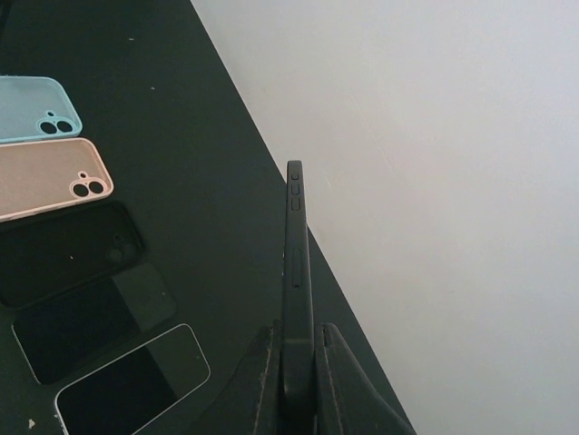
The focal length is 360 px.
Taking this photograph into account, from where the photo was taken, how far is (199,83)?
0.602m

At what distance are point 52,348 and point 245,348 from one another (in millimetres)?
223

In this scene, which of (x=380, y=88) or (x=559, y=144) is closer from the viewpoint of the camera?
(x=559, y=144)

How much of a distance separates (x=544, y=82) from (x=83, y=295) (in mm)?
561

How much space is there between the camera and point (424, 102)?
49.3cm

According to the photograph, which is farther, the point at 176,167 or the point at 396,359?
the point at 396,359

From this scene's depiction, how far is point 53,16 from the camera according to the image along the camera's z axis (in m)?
0.455

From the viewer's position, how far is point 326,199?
626 mm

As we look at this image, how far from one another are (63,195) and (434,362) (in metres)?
0.593

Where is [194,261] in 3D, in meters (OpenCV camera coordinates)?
(-0.124, 0.058, 0.462)

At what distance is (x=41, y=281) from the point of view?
331 millimetres

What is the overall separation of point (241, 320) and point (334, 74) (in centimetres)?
39.4

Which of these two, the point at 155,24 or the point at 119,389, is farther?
the point at 155,24

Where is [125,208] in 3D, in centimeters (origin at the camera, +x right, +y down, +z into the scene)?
(-19.7, -1.1, 42.3)

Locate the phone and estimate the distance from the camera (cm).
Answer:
(296, 253), 11.0 cm

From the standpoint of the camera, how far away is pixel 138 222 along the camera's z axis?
1.403 feet

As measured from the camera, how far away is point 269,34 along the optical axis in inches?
23.75

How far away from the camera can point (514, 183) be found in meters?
0.458
